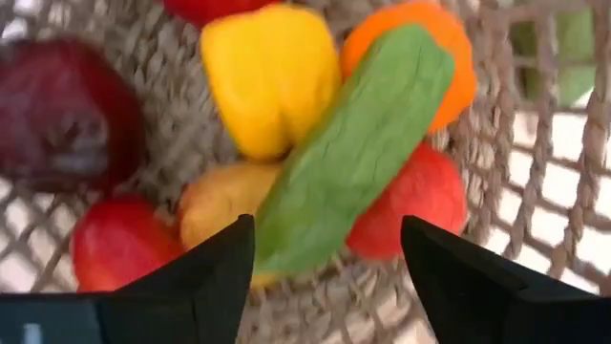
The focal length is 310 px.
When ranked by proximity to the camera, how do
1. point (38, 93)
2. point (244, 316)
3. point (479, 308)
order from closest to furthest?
point (479, 308) → point (38, 93) → point (244, 316)

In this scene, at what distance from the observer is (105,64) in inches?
6.86

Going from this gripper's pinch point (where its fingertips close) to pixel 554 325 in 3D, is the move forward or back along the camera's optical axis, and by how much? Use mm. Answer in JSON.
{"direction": "back", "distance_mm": 60}

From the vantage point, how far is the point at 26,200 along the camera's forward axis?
18.3 centimetres

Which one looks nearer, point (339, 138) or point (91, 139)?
point (339, 138)

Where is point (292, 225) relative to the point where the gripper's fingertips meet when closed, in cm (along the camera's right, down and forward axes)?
(-1.5, 0.4, 2.6)

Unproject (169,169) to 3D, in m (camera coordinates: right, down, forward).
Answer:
(-0.094, -0.003, 0.216)

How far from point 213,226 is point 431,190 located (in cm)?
11.2

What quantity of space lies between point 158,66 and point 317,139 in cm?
14.4

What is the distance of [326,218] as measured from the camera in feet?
0.451

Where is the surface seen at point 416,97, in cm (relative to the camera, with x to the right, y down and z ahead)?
(4.8, -3.2, 13.0)

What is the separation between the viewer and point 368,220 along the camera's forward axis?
0.528 feet

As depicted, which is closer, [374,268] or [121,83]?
[121,83]

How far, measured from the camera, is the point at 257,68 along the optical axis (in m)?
0.150

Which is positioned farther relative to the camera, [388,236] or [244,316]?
[244,316]

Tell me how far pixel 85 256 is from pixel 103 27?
0.149m

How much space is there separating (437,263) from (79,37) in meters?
0.249

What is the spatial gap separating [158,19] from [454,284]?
0.764ft

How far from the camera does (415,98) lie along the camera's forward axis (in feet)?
0.428

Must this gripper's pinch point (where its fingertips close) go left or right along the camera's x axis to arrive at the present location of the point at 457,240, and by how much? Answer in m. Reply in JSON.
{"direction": "right", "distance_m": 0.032}

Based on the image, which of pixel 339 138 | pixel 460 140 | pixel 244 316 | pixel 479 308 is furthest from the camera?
pixel 244 316

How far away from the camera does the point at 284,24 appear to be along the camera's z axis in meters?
0.152

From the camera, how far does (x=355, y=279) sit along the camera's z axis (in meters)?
0.234

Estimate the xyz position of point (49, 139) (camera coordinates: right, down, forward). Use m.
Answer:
(-0.127, -0.017, 0.153)

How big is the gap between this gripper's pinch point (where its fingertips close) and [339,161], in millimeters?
32

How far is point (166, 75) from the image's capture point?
0.212 m

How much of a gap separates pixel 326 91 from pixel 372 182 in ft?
0.180
